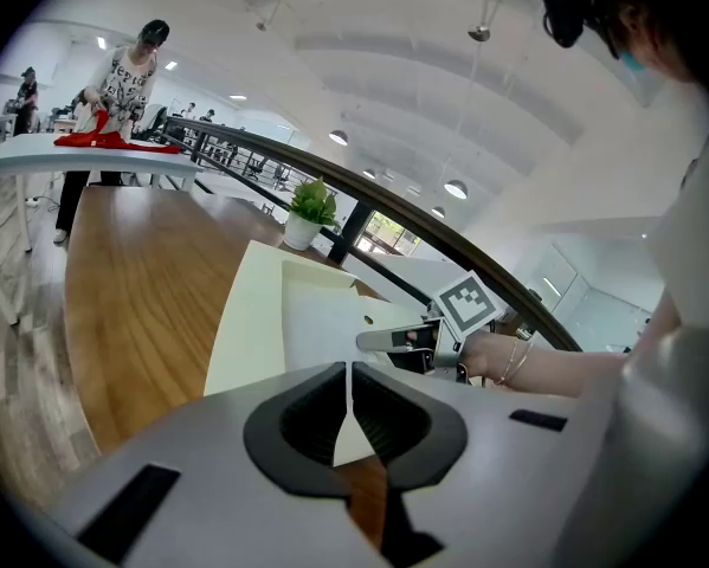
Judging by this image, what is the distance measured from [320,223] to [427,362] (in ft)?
1.416

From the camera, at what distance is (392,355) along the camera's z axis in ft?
0.867

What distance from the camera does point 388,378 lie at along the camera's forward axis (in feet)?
0.282

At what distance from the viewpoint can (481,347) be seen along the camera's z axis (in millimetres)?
213

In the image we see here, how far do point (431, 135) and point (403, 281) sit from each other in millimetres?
4276

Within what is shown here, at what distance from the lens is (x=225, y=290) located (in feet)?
0.790

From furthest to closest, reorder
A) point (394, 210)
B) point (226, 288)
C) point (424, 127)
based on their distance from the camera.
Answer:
point (424, 127) → point (394, 210) → point (226, 288)

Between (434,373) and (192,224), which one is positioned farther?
(192,224)

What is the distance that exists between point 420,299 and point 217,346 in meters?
0.605

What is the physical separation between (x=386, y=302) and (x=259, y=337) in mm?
404

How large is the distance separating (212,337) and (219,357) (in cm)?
8.8

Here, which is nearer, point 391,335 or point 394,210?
point 391,335

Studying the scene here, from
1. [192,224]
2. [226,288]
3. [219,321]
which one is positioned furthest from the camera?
[192,224]

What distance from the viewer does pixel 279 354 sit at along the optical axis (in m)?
0.145

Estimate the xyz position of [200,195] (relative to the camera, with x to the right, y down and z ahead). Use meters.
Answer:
(-0.519, -0.297, 0.449)

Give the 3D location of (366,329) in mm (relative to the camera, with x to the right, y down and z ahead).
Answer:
(24, 91, 352)

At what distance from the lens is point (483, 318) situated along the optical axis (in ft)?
0.626

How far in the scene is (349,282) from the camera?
16.42 inches

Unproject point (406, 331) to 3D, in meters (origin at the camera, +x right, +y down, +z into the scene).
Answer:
(0.070, 0.065, 0.233)

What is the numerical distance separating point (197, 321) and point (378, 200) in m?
0.558

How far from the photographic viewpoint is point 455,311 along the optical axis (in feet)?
0.657

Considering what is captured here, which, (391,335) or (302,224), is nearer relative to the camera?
(391,335)

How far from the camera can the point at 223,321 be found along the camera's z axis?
5.44 inches
